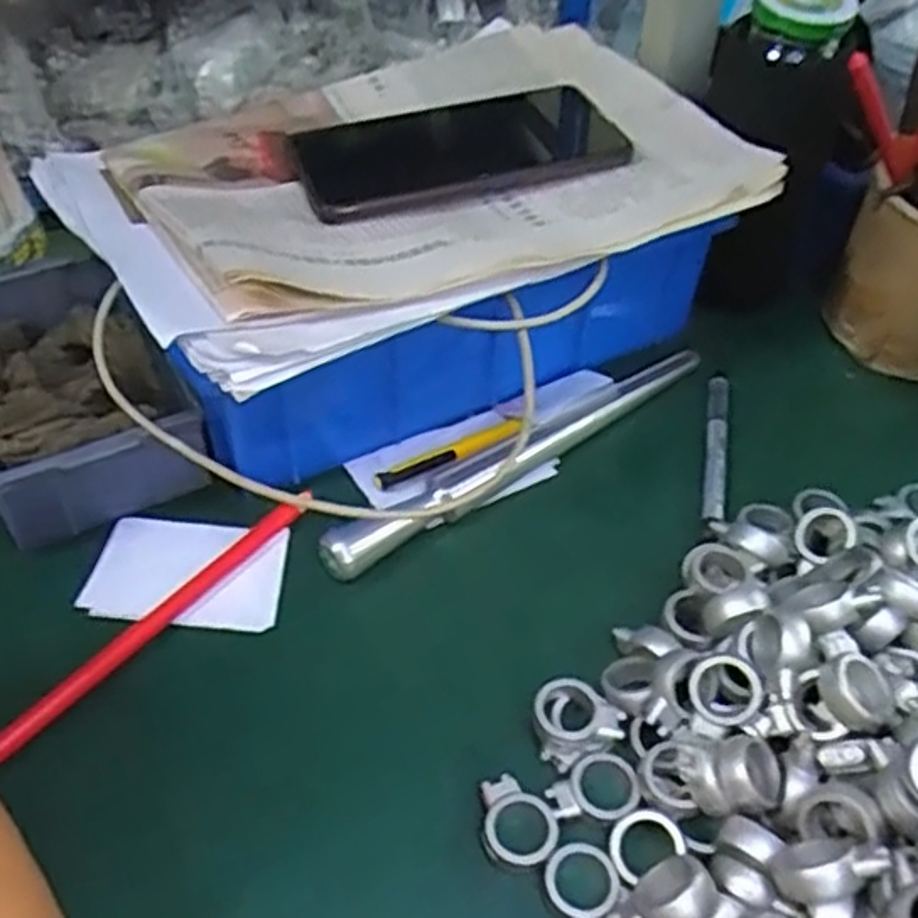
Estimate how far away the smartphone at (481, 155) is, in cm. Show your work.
Opposite edges: (300, 182), (611, 122)
Physical size across the line of sight ≈ 15.3 cm
Apparent size = √((611 − 300)² + (182 − 122)²) = 317 px
Focal length ≈ 950 px
Depth = focal length × physical size ÷ apparent size = 950 × 15.3 ÷ 317 = 45.9 cm
